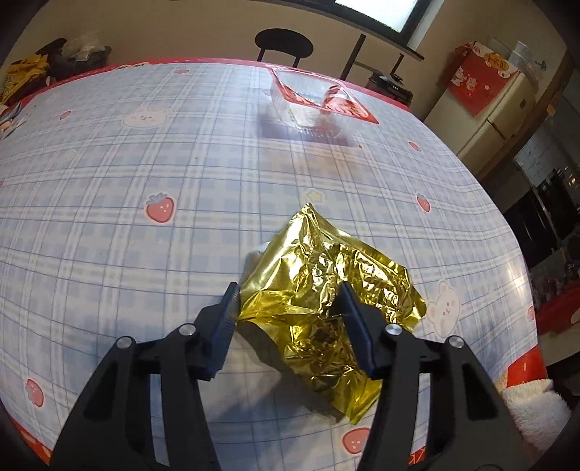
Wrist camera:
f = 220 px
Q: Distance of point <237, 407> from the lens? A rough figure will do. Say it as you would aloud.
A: one hundred two millimetres
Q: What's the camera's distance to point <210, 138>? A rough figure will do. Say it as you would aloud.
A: two hundred nine millimetres
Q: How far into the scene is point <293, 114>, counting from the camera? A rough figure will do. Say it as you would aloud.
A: two hundred twenty-five millimetres
